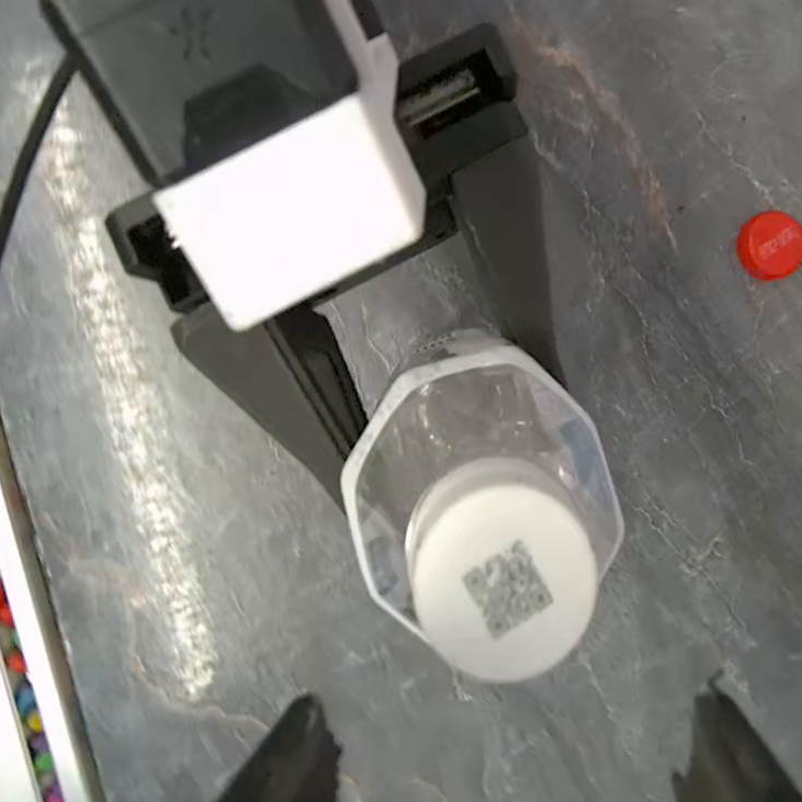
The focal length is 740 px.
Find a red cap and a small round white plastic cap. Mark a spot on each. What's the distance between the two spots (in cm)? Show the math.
Red cap: pixel (774, 239), depth: about 33.6 cm
Small round white plastic cap: pixel (495, 541), depth: about 11.4 cm
Gap across the image: about 14.1 cm
Depth gap = 33.6 - 11.4 = 22.2 cm
Total distance = sqrt(gap across the image^2 + depth gap^2) = sqrt(14.1^2 + 22.2^2) = 26.3 cm
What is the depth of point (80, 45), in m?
0.088
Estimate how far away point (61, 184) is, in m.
0.310
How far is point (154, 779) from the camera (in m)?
0.308
